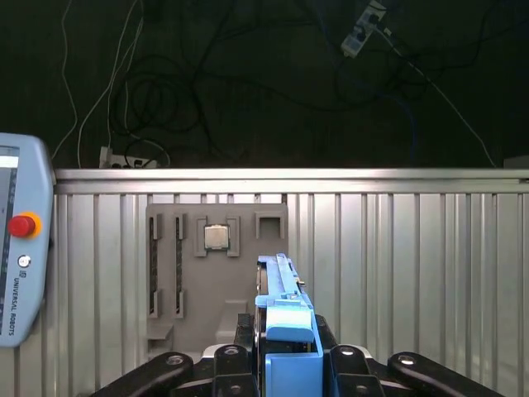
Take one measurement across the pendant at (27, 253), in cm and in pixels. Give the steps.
Real size ≈ 28.0 cm
Edge pixels: (27, 136), (27, 336)
Apparent size = 336 - 136 = 200 px
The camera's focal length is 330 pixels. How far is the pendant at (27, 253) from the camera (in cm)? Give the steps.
Depth = focal length · real size / apparent size = 330 · 28.0 / 200 = 46.2 cm
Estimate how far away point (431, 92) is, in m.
1.34
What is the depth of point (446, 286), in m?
0.49
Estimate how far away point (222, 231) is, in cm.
46.6
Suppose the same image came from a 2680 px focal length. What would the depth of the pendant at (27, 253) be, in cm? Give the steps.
Depth = focal length · real size / apparent size = 2680 · 28.0 / 200 = 375.2 cm
